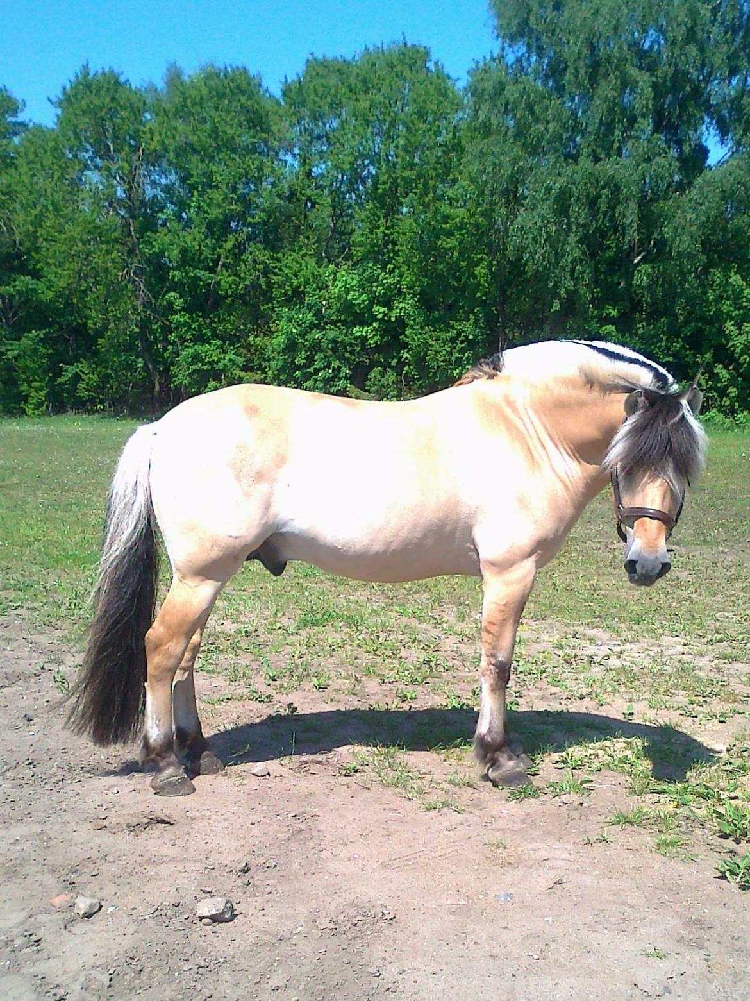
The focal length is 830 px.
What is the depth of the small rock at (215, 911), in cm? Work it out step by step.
Edges: (195, 912), (235, 912)
Physical size ≈ 14.3 cm
Apparent size = 235 - 195 = 40 px
Depth = focal length · physical size / apparent size = 830 · 14.3 / 40 = 296.7 cm
